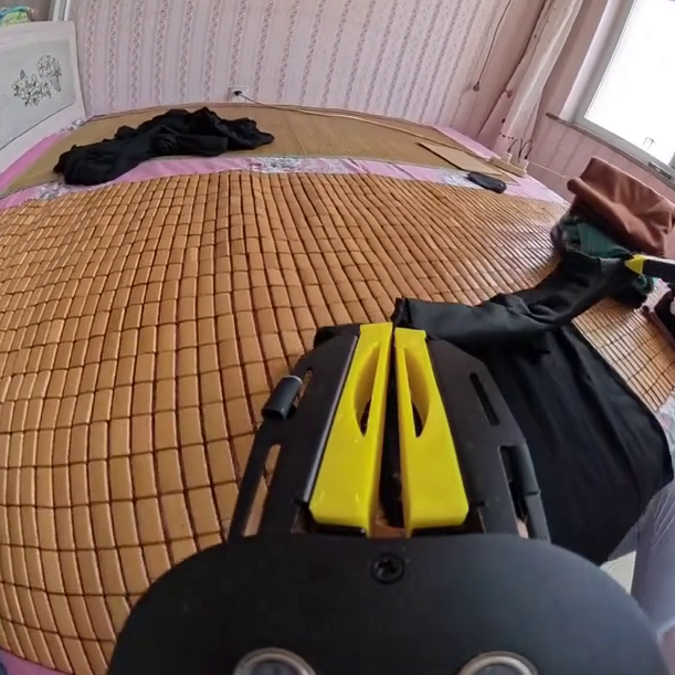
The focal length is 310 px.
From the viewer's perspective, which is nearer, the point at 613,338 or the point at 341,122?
the point at 613,338

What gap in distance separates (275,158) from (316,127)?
496 millimetres

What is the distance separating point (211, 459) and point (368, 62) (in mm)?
2027

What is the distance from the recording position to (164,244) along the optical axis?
47.2cm

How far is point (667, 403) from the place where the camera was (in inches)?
14.60

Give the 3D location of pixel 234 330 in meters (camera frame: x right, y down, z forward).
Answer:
(-0.126, -0.007, 0.374)

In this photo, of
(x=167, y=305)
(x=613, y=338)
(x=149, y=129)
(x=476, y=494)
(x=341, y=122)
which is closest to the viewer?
(x=476, y=494)

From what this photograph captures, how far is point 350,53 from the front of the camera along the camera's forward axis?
1.309 meters

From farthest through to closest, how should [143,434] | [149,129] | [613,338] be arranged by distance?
[149,129] → [613,338] → [143,434]

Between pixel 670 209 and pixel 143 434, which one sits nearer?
pixel 143 434

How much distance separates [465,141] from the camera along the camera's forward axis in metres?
1.520

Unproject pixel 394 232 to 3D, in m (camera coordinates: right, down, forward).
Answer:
(0.113, -0.215, 0.604)

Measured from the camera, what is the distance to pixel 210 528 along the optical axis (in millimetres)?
231

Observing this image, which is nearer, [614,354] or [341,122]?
[614,354]

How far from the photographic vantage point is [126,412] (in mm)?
283

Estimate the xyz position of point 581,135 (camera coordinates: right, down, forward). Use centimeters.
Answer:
(151.2, -132.6, 131.3)

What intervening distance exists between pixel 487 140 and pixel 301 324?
2277 mm

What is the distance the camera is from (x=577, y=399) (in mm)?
344

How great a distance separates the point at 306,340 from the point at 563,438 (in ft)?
1.144

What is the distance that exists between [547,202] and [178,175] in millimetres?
1352

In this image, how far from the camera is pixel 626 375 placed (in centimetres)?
40.7

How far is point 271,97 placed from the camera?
141.4 centimetres

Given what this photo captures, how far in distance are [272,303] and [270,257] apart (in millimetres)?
101
